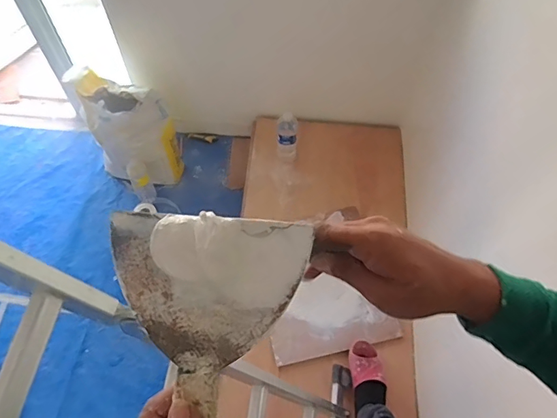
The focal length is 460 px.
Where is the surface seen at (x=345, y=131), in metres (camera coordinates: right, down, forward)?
(0.270, -0.314, 1.839)

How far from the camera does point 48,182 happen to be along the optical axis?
2019 millimetres

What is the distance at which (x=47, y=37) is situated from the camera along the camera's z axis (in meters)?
1.77

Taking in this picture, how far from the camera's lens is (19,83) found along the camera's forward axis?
229.2cm

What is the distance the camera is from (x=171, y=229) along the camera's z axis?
315 millimetres

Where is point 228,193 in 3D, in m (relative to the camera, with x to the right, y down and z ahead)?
(-0.219, -0.067, 2.005)

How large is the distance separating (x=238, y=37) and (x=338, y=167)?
630mm

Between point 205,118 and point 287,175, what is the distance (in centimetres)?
55.4

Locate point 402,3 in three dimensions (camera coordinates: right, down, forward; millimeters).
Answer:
(401, -666, 1484)

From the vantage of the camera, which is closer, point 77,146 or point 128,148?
point 128,148

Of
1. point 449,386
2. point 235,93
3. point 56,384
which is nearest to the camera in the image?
point 449,386

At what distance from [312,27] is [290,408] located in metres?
1.29

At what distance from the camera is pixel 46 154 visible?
82.70 inches

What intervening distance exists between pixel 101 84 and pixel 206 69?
41.7cm

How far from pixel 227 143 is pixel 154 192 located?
419mm

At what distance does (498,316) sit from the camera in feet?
1.21

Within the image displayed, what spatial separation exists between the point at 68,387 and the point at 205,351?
152.8 cm

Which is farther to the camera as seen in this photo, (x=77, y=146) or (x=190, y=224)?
(x=77, y=146)

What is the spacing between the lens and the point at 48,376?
5.173 ft

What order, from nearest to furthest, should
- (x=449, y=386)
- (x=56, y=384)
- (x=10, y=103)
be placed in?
(x=449, y=386) < (x=56, y=384) < (x=10, y=103)

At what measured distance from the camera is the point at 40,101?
2.26 meters

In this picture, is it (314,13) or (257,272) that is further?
(314,13)

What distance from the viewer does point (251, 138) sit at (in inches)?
75.82
